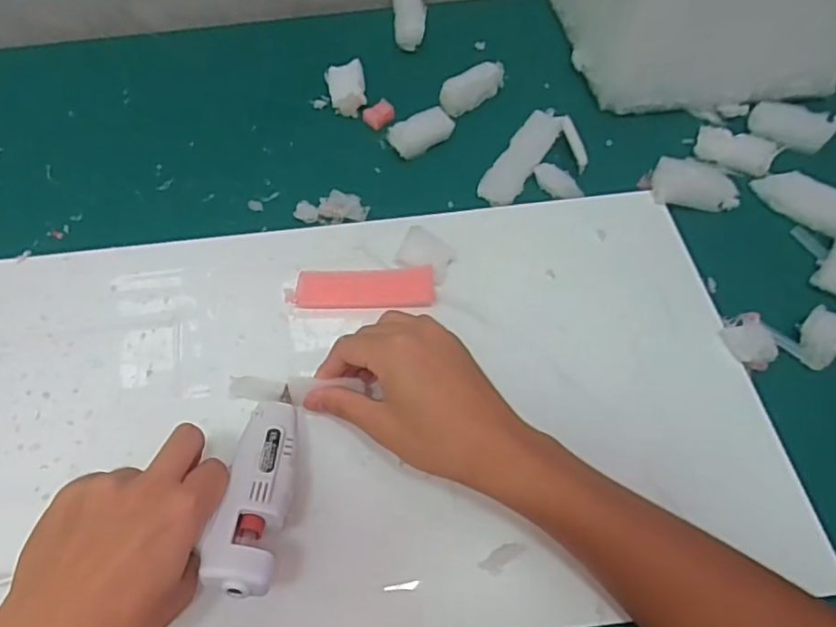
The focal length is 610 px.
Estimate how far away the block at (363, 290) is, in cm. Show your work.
Edge pixels: (293, 292), (435, 286)
Real span ≈ 10.1 cm
Apparent span = √((435 - 293)² + (292 - 286)²) = 142 px
Depth = focal length · real span / apparent span = 610 · 10.1 / 142 = 43.4 cm
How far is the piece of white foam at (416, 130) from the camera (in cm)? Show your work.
Edge pixels: (392, 147), (450, 118)
Real span ≈ 5.5 cm
Apparent span = √((450 - 392)² + (147 - 118)²) = 65 px
Depth = focal length · real span / apparent span = 610 · 5.5 / 65 = 51.6 cm
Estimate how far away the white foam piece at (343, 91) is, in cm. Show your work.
Edge pixels: (354, 58), (354, 117)
Real span ≈ 5.3 cm
Apparent span = 117 - 58 = 59 px
Depth = focal length · real span / apparent span = 610 · 5.3 / 59 = 54.8 cm
